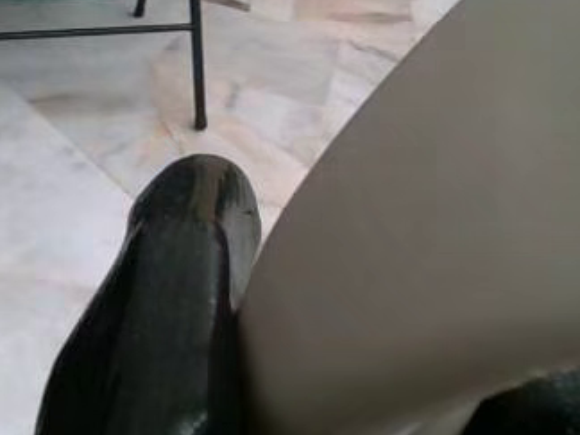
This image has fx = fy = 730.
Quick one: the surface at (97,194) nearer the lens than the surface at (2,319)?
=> no
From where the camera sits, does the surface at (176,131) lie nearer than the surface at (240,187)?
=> no
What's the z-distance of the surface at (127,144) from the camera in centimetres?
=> roughly 118.9 cm
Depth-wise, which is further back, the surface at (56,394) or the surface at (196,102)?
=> the surface at (196,102)
